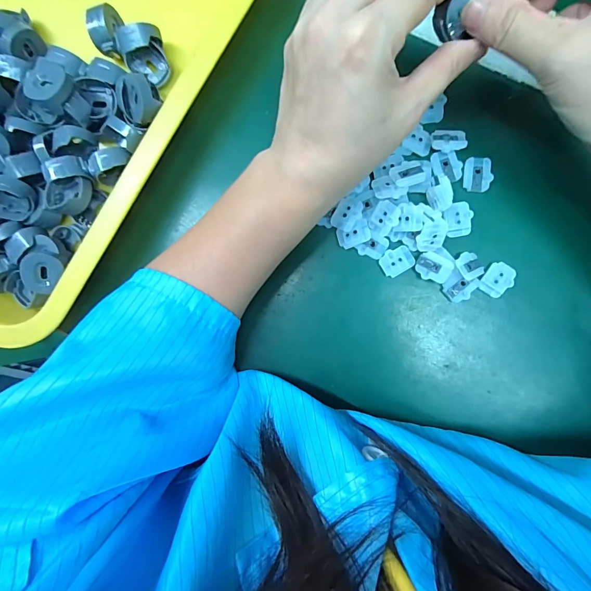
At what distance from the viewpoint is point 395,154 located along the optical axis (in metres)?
0.238

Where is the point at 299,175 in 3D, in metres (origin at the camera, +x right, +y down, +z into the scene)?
(0.002, -0.064, 0.191)

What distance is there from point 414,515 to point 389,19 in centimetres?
21.7

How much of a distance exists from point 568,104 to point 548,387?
16.8 cm

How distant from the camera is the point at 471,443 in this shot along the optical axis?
0.215 m

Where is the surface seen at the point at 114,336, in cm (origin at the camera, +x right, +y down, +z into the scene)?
(-9.3, 2.1, 18.5)

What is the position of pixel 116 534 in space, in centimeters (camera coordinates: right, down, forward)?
(-7.6, 10.1, 15.2)

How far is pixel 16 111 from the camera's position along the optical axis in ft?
0.777

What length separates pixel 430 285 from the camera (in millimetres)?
239

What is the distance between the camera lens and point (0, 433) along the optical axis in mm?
164

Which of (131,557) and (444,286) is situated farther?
(444,286)

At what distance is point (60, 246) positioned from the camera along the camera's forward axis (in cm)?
24.1

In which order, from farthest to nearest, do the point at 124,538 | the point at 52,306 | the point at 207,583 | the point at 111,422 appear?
the point at 52,306 > the point at 111,422 > the point at 124,538 > the point at 207,583

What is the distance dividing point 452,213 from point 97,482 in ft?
0.799

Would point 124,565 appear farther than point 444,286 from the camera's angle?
No

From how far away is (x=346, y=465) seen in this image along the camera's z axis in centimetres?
17.1

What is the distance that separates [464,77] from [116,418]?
11.55 inches

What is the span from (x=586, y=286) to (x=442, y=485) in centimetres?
16.5

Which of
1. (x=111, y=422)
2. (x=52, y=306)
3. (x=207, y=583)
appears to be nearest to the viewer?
(x=207, y=583)

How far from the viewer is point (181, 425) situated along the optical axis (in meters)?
0.198

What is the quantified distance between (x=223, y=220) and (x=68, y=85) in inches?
5.16

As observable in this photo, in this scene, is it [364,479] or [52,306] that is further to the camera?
[52,306]

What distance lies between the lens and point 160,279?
200 millimetres
